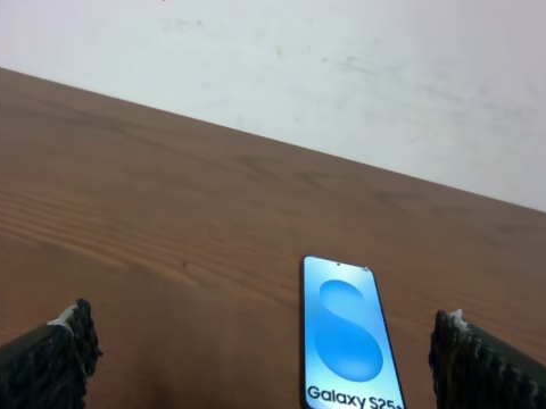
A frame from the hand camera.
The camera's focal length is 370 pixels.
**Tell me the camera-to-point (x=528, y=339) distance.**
approx. 36.1 cm

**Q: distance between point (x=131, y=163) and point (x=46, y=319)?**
approx. 23.4 cm

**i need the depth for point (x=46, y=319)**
approx. 25.3 cm

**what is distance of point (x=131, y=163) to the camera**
approx. 44.6 cm

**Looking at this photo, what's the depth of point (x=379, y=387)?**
approx. 26.6 cm

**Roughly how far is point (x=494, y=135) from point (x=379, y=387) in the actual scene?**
approx. 48.3 cm

